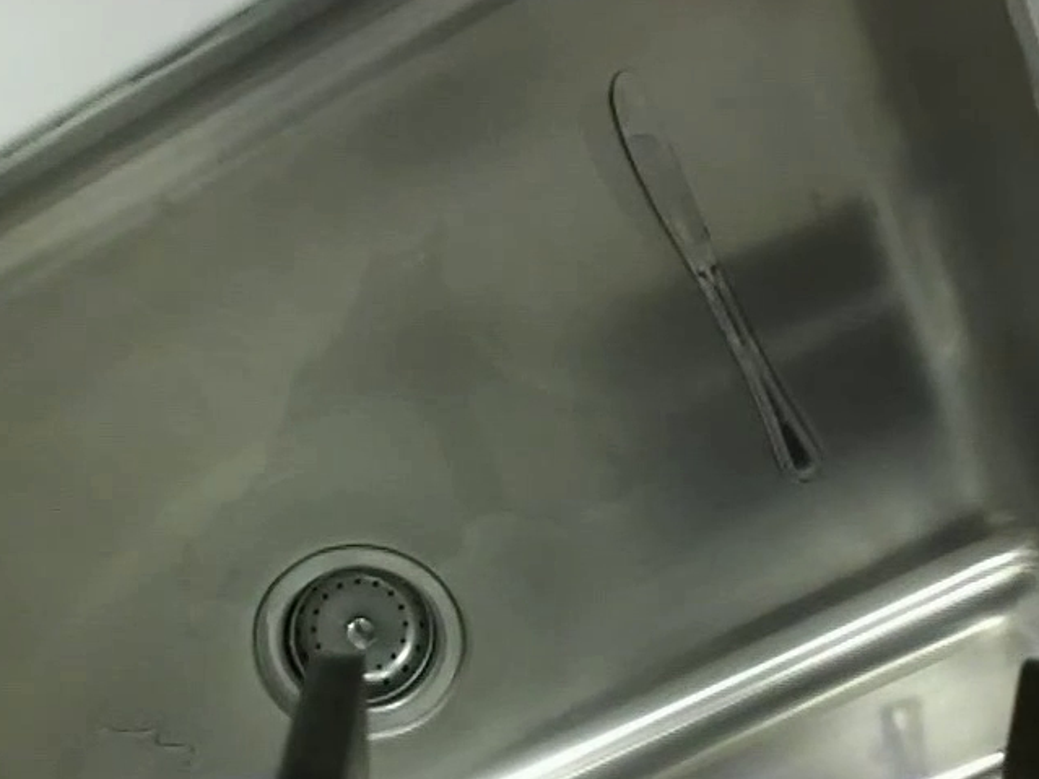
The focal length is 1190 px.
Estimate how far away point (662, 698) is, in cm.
64.9
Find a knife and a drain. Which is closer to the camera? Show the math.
Knife: at (719, 280), depth: about 58.2 cm
Drain: at (361, 630), depth: about 65.5 cm
Compare the depths: 58.2 < 65.5
Answer: knife
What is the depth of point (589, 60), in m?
0.539
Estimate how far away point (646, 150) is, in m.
0.556
